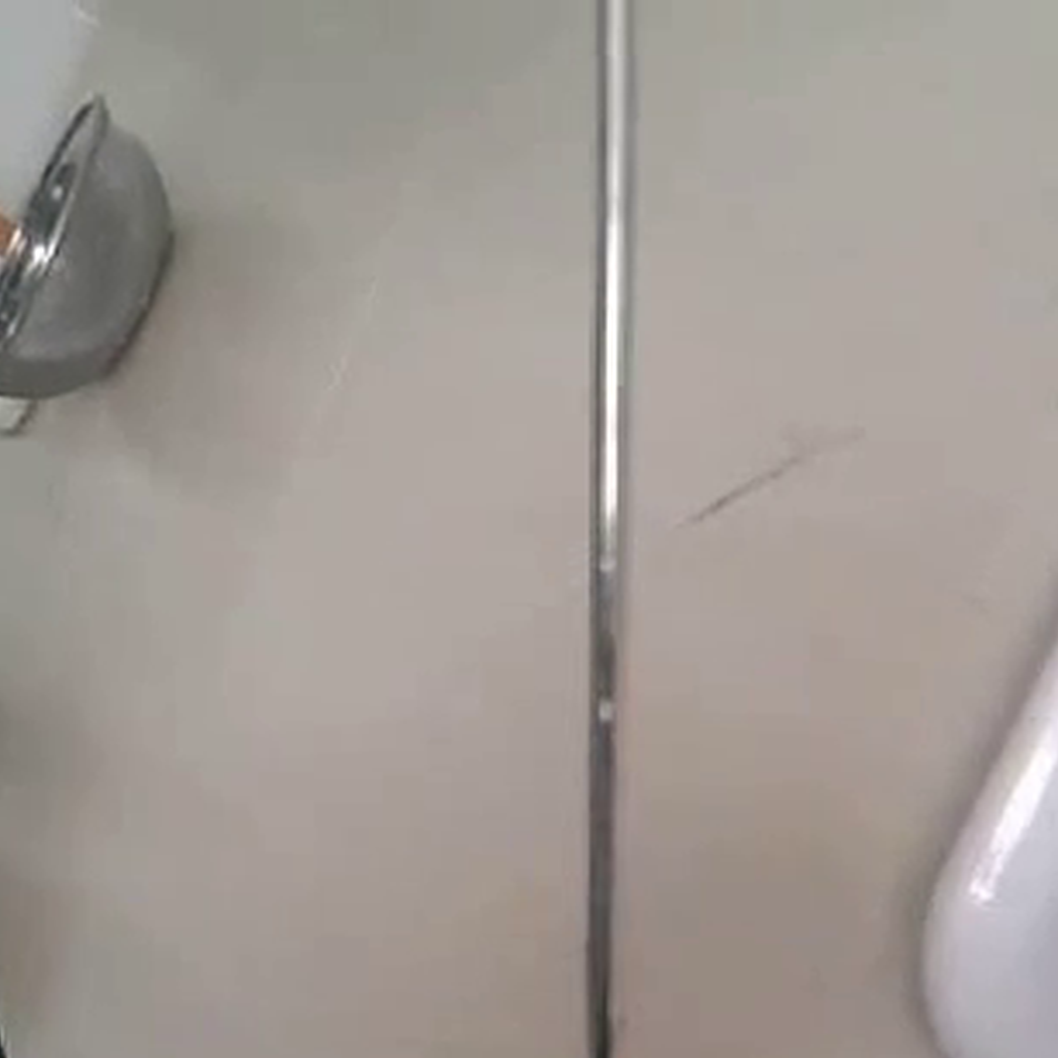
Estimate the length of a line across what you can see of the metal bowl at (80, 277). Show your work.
Real size ≈ 19.8 cm
Edges: (31, 397), (135, 138)
Size in the image = √((135 − 31)² + (397 − 138)²) = 279 px
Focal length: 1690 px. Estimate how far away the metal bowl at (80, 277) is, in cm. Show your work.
Distance = focal length × real size ÷ size in the image = 1690 × 19.8 ÷ 279 = 119.9 cm
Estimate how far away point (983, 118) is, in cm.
41.2
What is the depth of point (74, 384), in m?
1.223
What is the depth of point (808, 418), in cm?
42.9
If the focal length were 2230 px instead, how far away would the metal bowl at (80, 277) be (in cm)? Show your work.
Distance = focal length × real size ÷ size in the image = 2230 × 19.8 ÷ 279 = 158.3 cm
